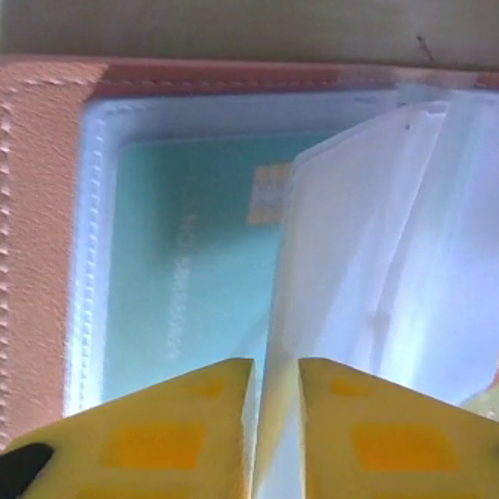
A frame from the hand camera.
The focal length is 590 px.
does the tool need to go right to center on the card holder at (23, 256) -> no
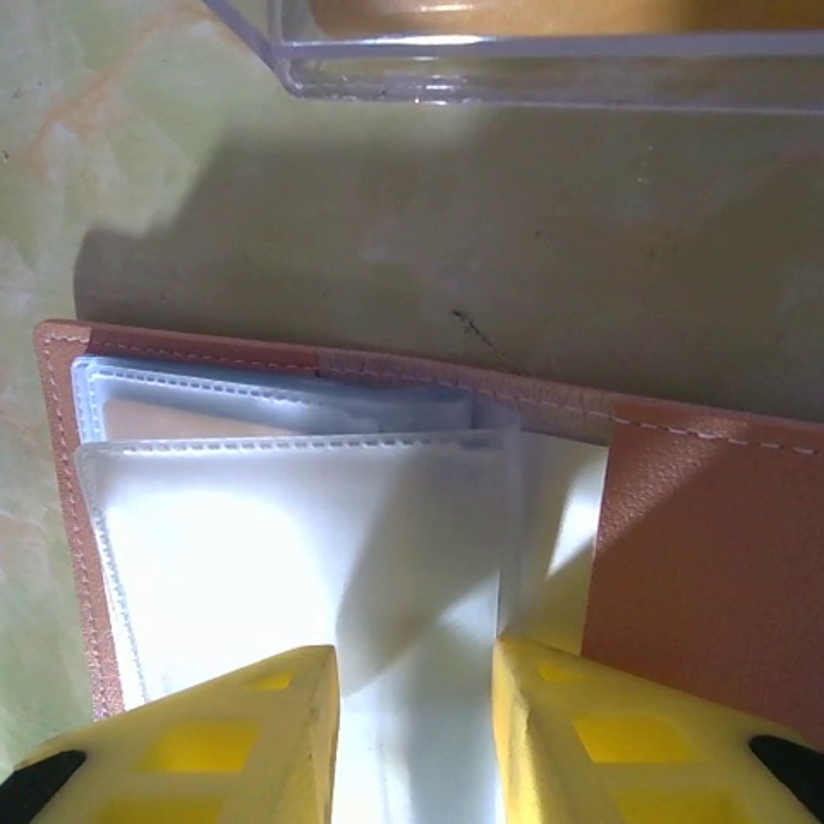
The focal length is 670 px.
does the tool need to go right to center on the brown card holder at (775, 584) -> yes
